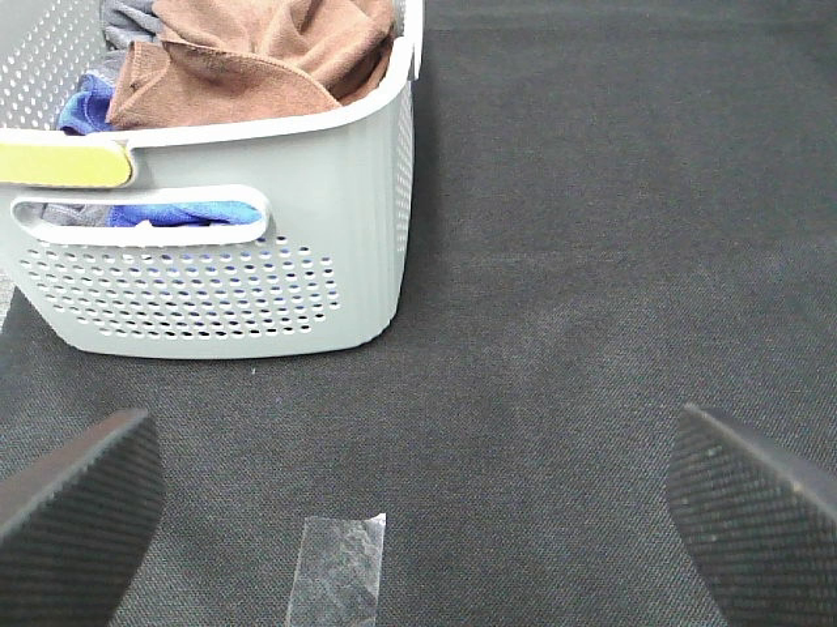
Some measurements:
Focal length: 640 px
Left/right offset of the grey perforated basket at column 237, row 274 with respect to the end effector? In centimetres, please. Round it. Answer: 9 centimetres left
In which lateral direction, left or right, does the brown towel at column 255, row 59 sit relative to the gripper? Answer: left
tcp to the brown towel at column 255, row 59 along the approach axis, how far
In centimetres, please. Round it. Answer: about 36 centimetres
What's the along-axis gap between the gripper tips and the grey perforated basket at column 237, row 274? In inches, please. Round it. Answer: about 9 inches
